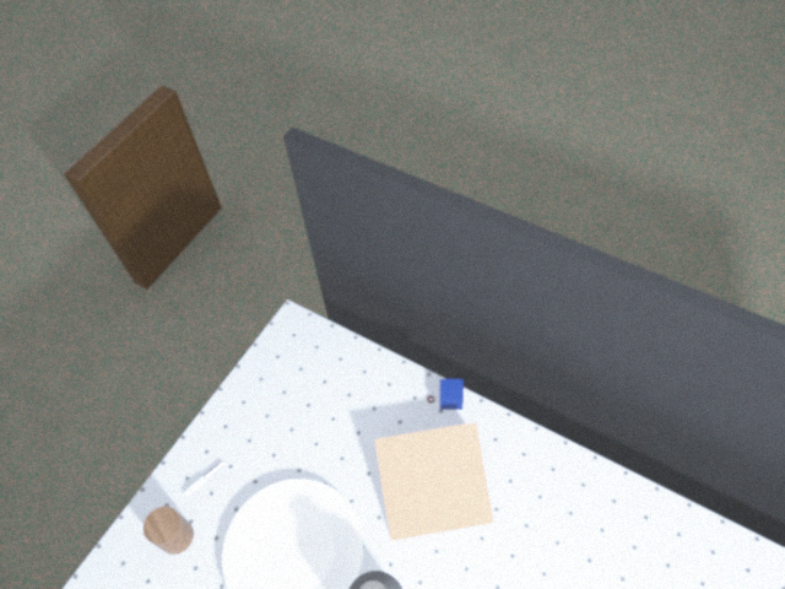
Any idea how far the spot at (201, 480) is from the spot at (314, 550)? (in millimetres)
176

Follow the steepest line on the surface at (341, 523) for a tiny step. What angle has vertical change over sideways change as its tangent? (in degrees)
26

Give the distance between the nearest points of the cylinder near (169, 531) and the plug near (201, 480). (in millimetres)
28

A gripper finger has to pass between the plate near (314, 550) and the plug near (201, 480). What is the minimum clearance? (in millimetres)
68

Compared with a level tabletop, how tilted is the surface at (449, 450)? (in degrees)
26

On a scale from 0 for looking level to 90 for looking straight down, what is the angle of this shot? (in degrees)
57

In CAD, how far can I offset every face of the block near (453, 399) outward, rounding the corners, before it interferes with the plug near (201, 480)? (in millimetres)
297

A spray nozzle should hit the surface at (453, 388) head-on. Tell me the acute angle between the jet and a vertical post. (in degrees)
0

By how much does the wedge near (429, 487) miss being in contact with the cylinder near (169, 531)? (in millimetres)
244

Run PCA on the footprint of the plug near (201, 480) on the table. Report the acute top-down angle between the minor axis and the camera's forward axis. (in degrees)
42

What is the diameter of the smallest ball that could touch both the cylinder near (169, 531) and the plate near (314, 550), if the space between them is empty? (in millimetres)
47

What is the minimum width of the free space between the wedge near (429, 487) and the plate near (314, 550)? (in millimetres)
35

